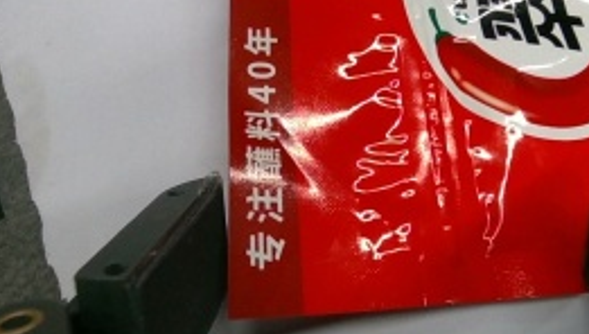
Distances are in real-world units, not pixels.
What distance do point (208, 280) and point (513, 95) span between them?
8.2 centimetres

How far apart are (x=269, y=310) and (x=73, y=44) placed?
9.7 centimetres

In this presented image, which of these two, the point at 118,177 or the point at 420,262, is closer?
the point at 420,262

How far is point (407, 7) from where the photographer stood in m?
0.124

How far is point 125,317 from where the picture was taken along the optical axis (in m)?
0.064

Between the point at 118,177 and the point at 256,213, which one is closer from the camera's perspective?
the point at 256,213

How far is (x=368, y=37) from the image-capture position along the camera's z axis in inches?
4.76

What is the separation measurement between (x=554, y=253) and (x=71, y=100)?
0.126 meters

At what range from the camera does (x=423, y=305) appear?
0.098m

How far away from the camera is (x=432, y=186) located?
0.349ft

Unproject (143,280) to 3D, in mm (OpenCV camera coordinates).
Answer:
(-19, 15, 65)

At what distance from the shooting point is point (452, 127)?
11.1 cm

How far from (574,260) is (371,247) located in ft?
0.146

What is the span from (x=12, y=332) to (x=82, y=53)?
0.323 ft

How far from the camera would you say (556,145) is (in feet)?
0.355

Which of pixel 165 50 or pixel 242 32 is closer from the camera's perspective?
pixel 242 32

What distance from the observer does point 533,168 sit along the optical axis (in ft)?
0.349

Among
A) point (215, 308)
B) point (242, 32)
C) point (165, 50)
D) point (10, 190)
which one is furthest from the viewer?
point (10, 190)

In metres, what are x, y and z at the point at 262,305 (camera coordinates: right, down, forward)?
(-0.006, 0.027, 0.095)

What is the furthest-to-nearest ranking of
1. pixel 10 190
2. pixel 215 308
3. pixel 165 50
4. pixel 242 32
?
pixel 10 190
pixel 165 50
pixel 242 32
pixel 215 308

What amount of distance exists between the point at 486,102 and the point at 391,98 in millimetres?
23

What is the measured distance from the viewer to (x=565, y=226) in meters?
0.102

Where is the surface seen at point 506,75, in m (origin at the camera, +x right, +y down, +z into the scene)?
(0.052, -0.023, 0.115)
